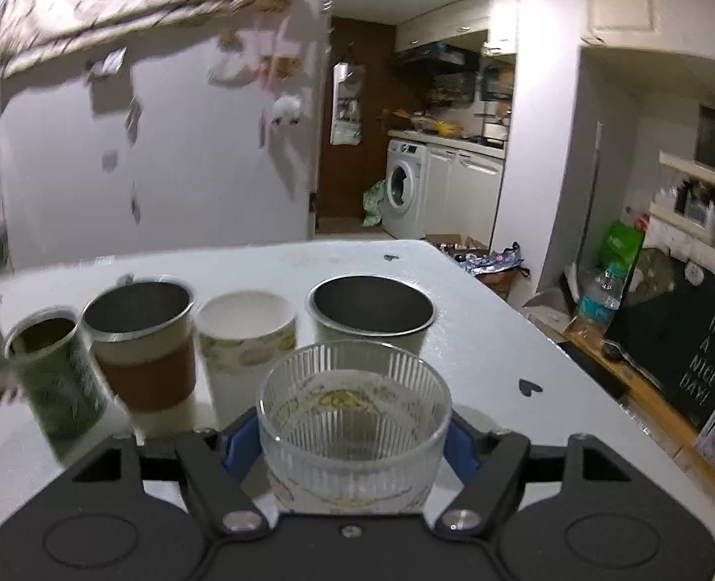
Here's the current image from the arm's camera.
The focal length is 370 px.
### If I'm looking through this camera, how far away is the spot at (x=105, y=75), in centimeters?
79.4

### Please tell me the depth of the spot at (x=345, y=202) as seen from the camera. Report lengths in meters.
3.339

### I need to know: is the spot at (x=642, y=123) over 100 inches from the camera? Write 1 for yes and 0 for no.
0

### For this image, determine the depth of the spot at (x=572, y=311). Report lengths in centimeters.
147.6

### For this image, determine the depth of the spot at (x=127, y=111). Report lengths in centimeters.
89.2

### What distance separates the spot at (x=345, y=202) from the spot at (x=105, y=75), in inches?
103.5

